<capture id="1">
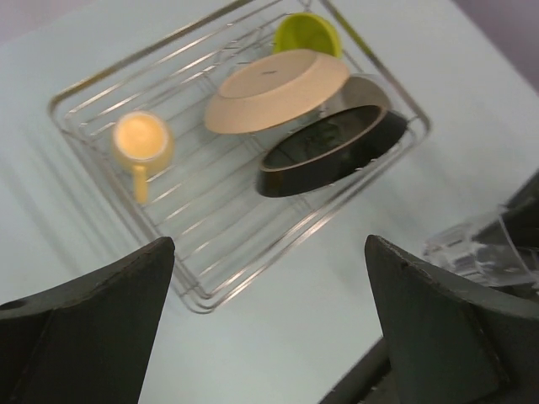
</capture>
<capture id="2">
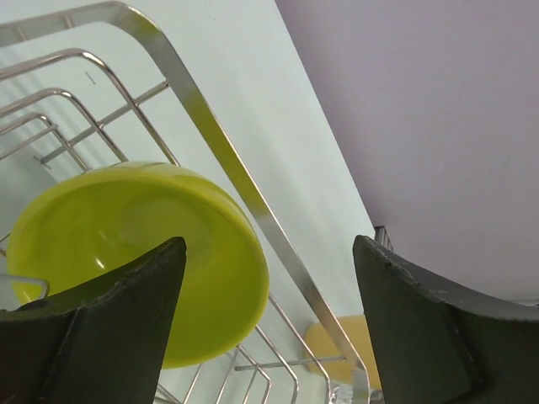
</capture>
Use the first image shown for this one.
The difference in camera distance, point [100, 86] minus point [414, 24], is -13.5 cm.
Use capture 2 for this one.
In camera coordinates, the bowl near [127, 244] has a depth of 18.4 cm.
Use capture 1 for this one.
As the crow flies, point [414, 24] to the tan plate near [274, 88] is 43.1 cm.
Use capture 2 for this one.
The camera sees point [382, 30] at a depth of 56.2 cm.
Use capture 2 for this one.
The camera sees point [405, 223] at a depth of 79.8 cm.
